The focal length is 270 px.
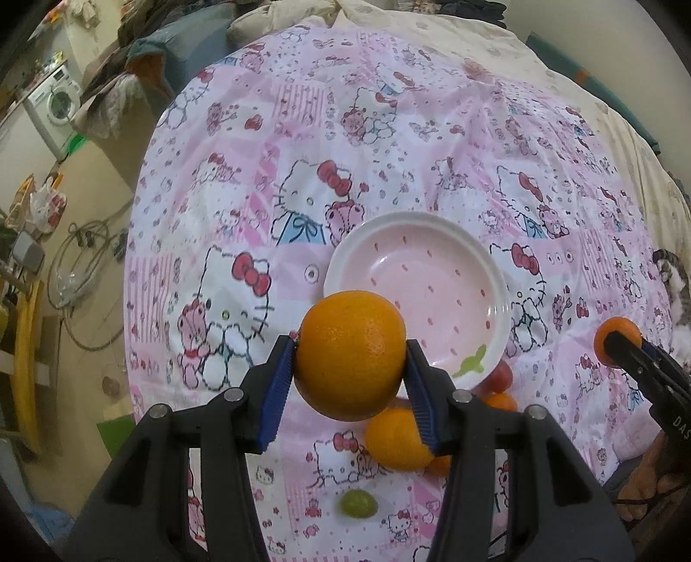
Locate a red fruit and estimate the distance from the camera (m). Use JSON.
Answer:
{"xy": [502, 374], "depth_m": 0.218}

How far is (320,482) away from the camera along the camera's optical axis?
0.181 m

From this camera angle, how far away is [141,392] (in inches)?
8.64

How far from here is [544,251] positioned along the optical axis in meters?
0.298

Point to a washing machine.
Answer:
[56,104]

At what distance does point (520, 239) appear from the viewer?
0.297 m

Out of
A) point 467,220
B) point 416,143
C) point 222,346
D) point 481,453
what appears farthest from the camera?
point 416,143

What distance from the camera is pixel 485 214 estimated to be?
0.314m

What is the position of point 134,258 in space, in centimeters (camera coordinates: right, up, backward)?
(-25.9, 2.3, -24.7)

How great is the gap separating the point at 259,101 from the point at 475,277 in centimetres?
39.7

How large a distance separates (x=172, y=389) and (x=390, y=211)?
0.291 metres

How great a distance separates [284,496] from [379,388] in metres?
0.173

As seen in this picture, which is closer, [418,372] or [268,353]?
[418,372]

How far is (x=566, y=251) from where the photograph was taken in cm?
29.6

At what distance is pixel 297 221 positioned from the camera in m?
0.276

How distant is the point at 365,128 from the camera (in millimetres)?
364

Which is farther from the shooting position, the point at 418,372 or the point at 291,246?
the point at 291,246

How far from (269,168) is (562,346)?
1.482 feet

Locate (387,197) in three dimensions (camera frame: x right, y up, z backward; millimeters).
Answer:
(48, 96, -308)

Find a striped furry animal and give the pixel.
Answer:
(670, 281)

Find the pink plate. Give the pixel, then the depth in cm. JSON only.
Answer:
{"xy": [431, 276], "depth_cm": 28.5}

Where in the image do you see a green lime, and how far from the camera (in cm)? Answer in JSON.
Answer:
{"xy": [358, 503], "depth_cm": 16.2}
